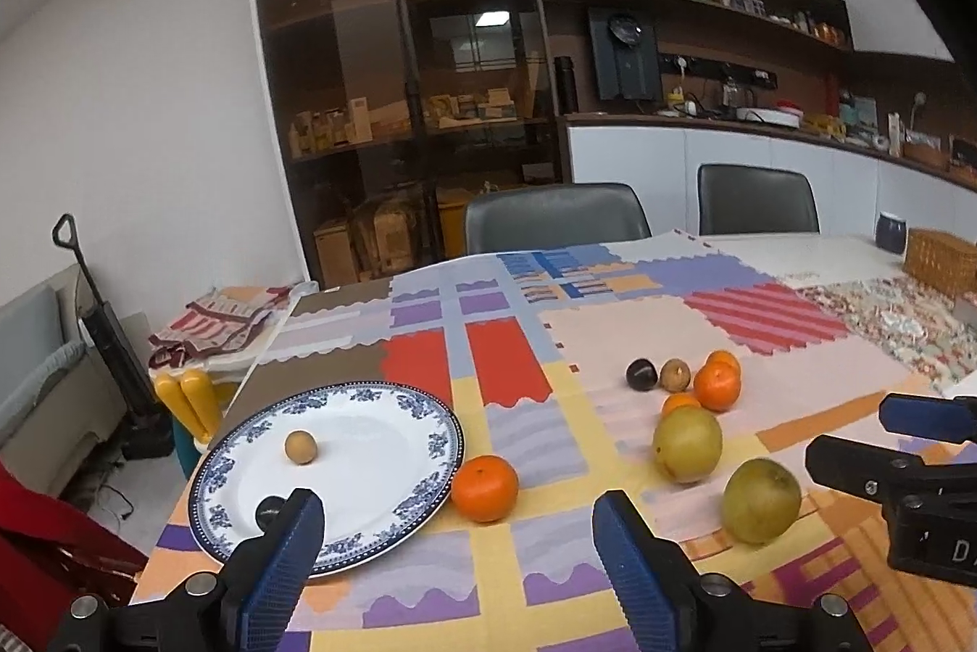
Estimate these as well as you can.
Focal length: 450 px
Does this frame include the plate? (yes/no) Yes
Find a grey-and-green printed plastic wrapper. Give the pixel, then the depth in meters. Grey-and-green printed plastic wrapper not found
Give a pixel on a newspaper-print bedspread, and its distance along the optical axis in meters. Not in view
